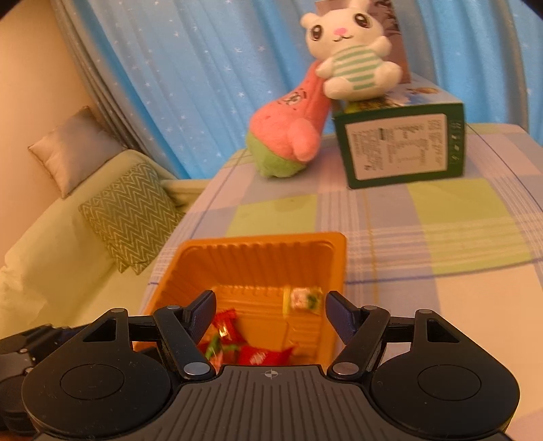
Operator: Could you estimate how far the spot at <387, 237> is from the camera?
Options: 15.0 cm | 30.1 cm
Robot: 30.1 cm
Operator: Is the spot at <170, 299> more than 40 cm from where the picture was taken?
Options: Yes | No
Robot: No
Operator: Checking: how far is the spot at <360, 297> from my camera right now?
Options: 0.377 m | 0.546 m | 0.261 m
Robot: 0.261 m
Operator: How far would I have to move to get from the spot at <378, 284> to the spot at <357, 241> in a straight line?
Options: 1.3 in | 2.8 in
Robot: 2.8 in
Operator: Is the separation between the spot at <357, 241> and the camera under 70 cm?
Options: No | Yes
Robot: Yes
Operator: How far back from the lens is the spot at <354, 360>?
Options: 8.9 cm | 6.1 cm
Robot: 6.1 cm
